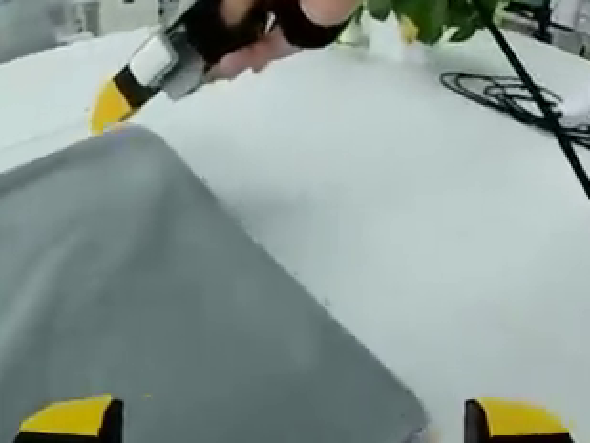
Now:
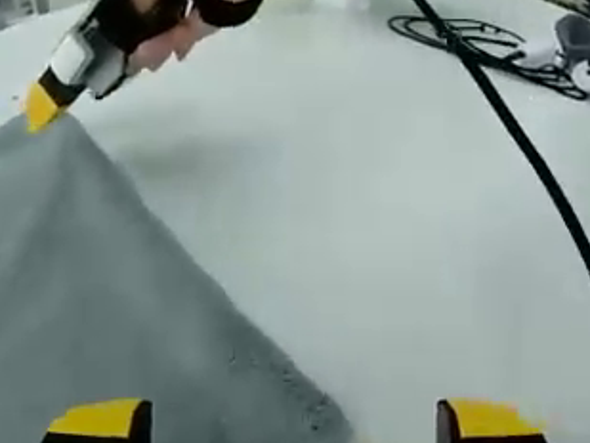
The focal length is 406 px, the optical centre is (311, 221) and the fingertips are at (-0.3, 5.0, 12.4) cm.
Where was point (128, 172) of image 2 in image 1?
[210, 186]
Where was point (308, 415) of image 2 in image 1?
[395, 406]
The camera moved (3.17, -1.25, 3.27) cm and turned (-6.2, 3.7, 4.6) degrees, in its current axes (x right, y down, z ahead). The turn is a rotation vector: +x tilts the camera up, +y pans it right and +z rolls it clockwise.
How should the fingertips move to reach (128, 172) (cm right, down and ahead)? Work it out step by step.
Same point in image 1: (210, 186)
Lens distortion: too large to triangulate
Depth ≈ 25.2 cm
Right of the camera ≈ -12.3 cm
Down from the camera ≈ -3.3 cm
From the fingertips = (right, down, depth) - fingertips = (-12.3, -3.3, 25.2) - (-0.3, 5.0, 12.4) = (-12.0, -8.3, 12.8) cm
Would closing now pinch that exact spot? no
